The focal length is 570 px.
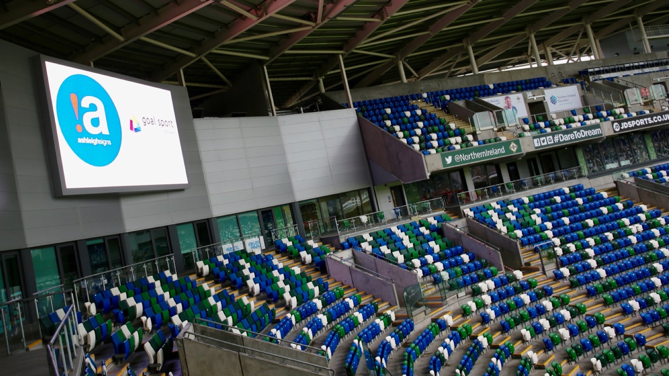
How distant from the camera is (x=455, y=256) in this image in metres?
21.5

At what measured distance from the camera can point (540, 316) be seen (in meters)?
16.9

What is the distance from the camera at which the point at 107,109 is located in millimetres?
16922

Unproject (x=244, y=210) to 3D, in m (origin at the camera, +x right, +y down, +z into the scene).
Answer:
(-3.45, 0.87, 21.78)

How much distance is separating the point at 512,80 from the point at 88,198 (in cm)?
2751

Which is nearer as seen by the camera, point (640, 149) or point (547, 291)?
point (547, 291)

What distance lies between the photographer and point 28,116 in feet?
48.1

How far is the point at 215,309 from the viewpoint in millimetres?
14141

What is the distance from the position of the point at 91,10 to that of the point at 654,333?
18330mm

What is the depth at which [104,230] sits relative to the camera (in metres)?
16.5

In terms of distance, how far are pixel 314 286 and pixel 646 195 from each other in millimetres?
17735

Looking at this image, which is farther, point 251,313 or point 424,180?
point 424,180

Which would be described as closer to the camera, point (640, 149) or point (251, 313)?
point (251, 313)

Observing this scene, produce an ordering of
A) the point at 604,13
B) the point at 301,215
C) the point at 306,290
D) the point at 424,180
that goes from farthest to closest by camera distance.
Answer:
1. the point at 604,13
2. the point at 424,180
3. the point at 301,215
4. the point at 306,290

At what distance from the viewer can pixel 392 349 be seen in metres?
13.7

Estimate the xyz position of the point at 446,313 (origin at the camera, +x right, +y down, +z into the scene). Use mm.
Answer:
(3411, 3848, 17281)

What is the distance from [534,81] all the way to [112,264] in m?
28.4

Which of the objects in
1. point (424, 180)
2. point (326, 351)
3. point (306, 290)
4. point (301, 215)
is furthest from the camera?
point (424, 180)

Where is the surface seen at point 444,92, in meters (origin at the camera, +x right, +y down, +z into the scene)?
(6.29, -5.48, 32.28)

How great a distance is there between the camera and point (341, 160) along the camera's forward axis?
25656mm

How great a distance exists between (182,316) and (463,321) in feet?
27.2

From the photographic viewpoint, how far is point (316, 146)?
25016mm

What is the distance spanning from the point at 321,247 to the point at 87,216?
846 centimetres
